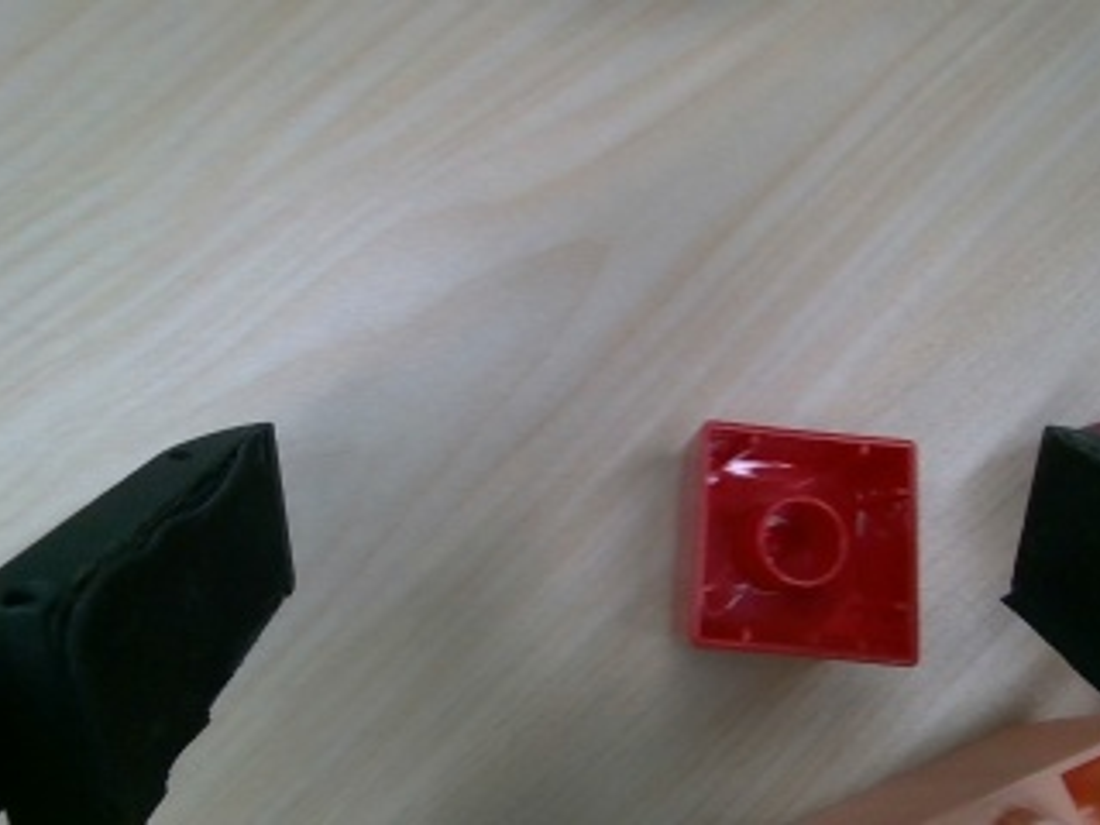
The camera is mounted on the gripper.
Operator: how far away is the small square red plastic brick at (806,544) from the camera in this shot
Robot: 11.1 cm
Operator: Not the length, the width: how wide is the small square red plastic brick at (806,544)?
Robot: 3.3 cm
Operator: What's the distance to the salmon-pink brick at (1087,782) from the camera position?
Robot: 10.2 cm
